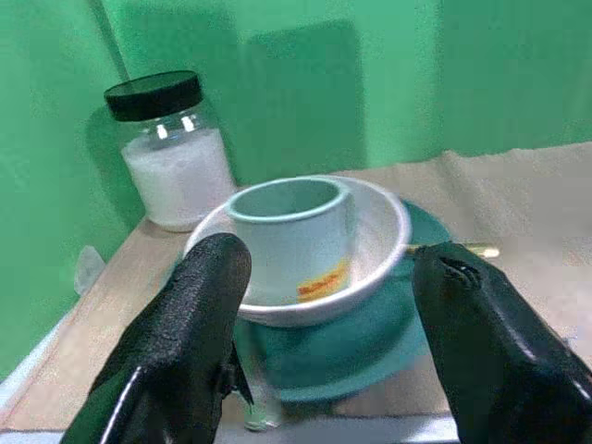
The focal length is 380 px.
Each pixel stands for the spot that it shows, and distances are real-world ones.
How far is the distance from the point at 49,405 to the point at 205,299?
0.270 m

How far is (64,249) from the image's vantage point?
0.342 metres

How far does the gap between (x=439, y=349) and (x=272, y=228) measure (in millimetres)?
154

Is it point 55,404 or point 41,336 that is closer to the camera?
point 55,404

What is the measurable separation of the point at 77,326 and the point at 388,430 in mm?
263

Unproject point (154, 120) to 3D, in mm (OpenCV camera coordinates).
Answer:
(-138, -97, 362)

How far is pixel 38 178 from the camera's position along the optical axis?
1.062ft

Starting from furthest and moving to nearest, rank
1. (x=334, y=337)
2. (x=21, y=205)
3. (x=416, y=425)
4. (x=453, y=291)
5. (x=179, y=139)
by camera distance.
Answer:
1. (x=179, y=139)
2. (x=21, y=205)
3. (x=334, y=337)
4. (x=416, y=425)
5. (x=453, y=291)

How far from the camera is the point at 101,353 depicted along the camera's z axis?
288 millimetres

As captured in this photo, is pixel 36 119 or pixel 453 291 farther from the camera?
pixel 36 119

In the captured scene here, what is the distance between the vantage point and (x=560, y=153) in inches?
17.17

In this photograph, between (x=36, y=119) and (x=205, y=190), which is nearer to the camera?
(x=36, y=119)

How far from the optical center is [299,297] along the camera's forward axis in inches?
9.71

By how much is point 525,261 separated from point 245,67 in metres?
0.342

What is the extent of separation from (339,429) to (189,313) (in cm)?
19.0

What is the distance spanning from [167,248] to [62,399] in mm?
165

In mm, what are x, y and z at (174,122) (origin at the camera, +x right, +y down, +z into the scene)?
(-122, -98, 370)

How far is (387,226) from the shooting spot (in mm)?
270

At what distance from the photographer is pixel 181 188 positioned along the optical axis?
0.394 metres

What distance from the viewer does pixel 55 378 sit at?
0.277 metres

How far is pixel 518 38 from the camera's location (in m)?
0.392

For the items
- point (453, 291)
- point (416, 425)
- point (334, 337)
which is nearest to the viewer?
point (453, 291)

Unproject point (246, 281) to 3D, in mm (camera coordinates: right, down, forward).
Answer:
(-14, 16, 101)
